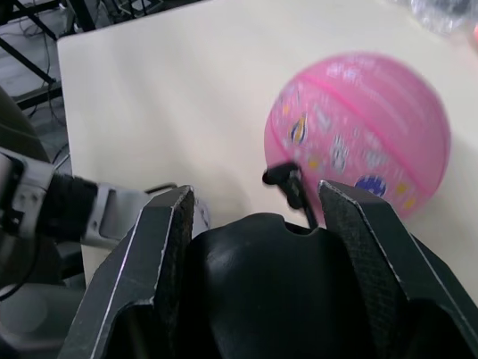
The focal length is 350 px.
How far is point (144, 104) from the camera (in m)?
0.56
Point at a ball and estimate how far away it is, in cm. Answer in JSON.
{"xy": [361, 123], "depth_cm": 27.9}
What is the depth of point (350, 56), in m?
0.32
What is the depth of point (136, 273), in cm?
6.2
